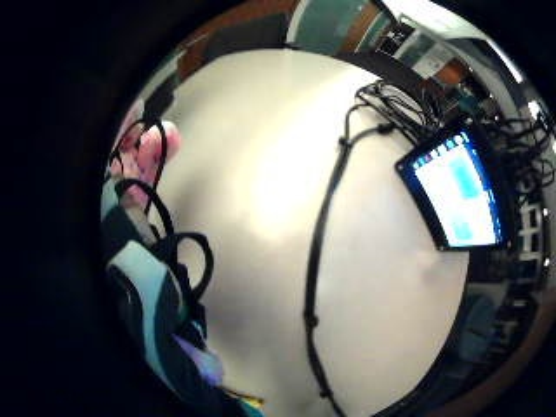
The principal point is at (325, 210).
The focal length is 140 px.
Question: Measure how far the point at (x=365, y=190) and the point at (x=299, y=297) are from each other. [cm] A rough figure will do.
Answer: Approx. 11 centimetres.

Question: Need depth of the point at (x=249, y=318) from the camera. [cm] A rough figure will do.
Answer: Approx. 8 centimetres.

Question: Work out how far the point at (x=367, y=311) is from the point at (x=249, y=318). [cm] A rough figure will do.
Answer: Approx. 10 centimetres.

Question: Say whether the point at (x=346, y=164) sits closer to the lens than the point at (x=242, y=214) does. Reply YES or NO.
Answer: NO.

Question: how far the point at (x=289, y=301) from the point at (x=242, y=214)
[cm] A rough figure will do.
Answer: Approx. 7 centimetres.

Question: what depth is the point at (x=289, y=301) at
[cm] A rough figure will do.
Answer: Approx. 9 centimetres.

Question: Could you estimate how far the point at (x=299, y=297) is from the camera in cm? A rough figure will do.
Answer: Approx. 9 centimetres.

